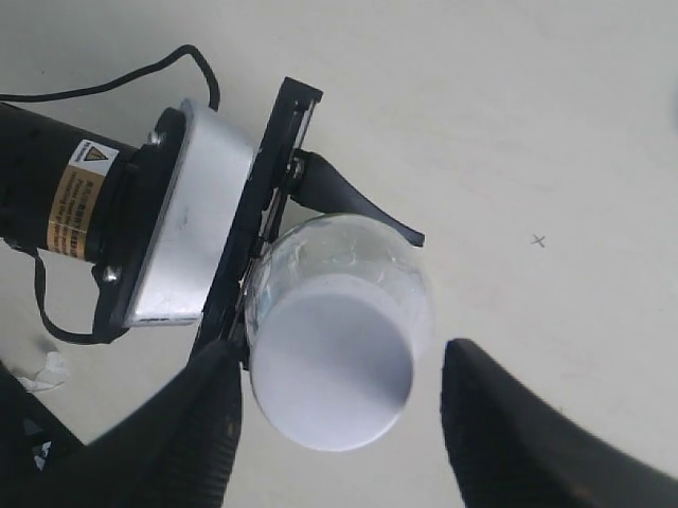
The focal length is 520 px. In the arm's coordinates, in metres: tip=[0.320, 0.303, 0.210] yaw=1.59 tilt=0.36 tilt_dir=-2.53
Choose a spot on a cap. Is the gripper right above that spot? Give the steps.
Cap: at (334, 365)
Where the gripper would land: (346, 377)
Offset right in the image: about -0.003 m
Offset up in the image: about 0.002 m
Image right, in the arm's axes = (cos(yaw), sin(yaw)) = (cos(1.59), sin(1.59)) = (-0.019, 1.000)
Image up, in the arm's axes = (-sin(yaw), cos(yaw)) = (-1.000, -0.019)
Move = offset right * image right + offset up * image up = -0.003 * (-0.019, 1.000) + 0.002 * (-1.000, -0.019) = (-0.002, -0.003) m
New position = tip + move = (0.320, 0.303) + (-0.002, -0.003) = (0.318, 0.300) m
Distance to move = sqrt((-0.002)^2 + (-0.003)^2) = 0.004 m
Lined up (within 0.02 m)? 0.004 < 0.02, so yes
